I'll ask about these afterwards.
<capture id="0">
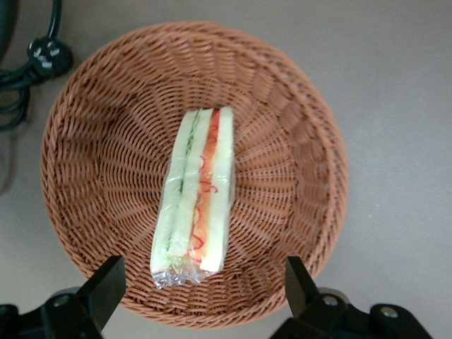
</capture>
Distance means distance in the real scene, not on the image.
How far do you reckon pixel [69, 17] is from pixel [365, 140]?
roughly 34.1cm
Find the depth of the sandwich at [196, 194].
The sandwich at [196, 194] sits about 21.1cm away.
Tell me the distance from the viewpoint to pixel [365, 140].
The camera is 28.0cm from pixel [365, 140].
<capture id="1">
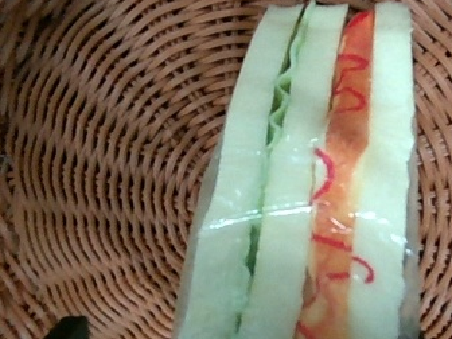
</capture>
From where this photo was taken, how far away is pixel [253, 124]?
Estimated at 14.2cm.
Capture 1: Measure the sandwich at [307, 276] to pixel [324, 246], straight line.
Approximately 0.8cm.
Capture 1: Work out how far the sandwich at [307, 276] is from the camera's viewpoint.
Estimated at 12.0cm.
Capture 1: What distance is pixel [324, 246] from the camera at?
Pixel [324, 246] sits about 12.2cm away.
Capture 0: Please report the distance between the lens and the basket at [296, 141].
26.7cm from the camera.
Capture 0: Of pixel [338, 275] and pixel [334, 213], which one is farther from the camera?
Pixel [338, 275] is the farther one.
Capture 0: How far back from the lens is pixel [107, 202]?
31.8cm, roughly.
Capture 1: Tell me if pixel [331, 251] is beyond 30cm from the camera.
no
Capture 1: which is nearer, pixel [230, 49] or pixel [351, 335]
It looks like pixel [351, 335] is nearer.
